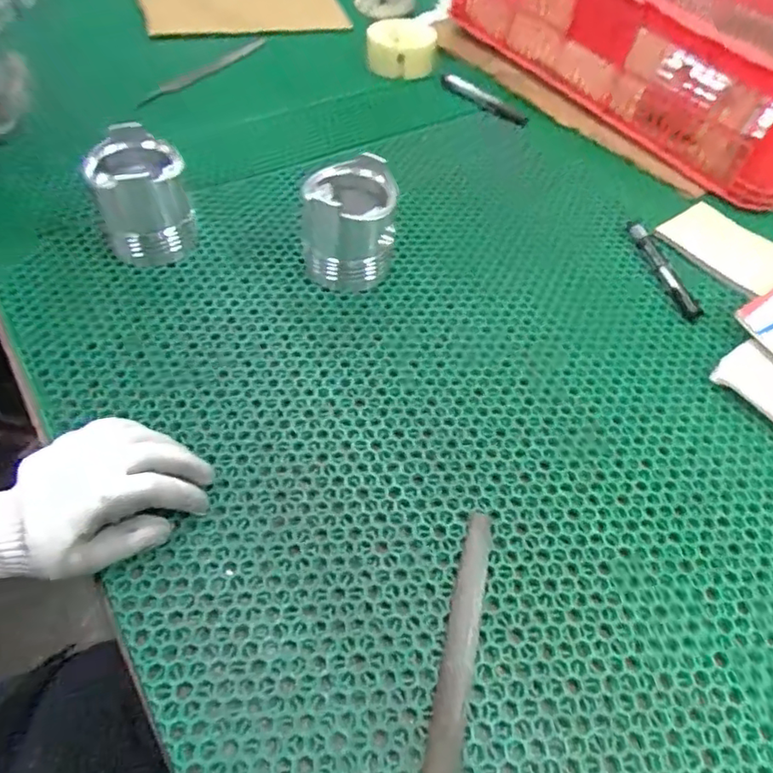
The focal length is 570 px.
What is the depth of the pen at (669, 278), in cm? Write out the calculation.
Opposite edges: (629, 221), (697, 319)
True size across the line of sight ≈ 12.5 cm
Size in the image = sqrt((697 - 629)^2 + (319 - 221)^2) = 119 px
Depth = focal length * true size / size in the image = 570 * 12.5 / 119 = 59.9 cm
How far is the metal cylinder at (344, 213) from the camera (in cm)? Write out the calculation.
Opposite edges: (360, 153), (360, 292)
True size across the line of sight ≈ 13.0 cm
Size in the image = 292 - 153 = 139 px
Depth = focal length * true size / size in the image = 570 * 13.0 / 139 = 53.3 cm
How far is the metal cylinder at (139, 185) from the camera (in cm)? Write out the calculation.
Opposite edges: (116, 124), (170, 264)
True size across the line of sight ≈ 13.7 cm
Size in the image = sqrt((170 - 116)^2 + (264 - 124)^2) = 150 px
Depth = focal length * true size / size in the image = 570 * 13.7 / 150 = 52.1 cm
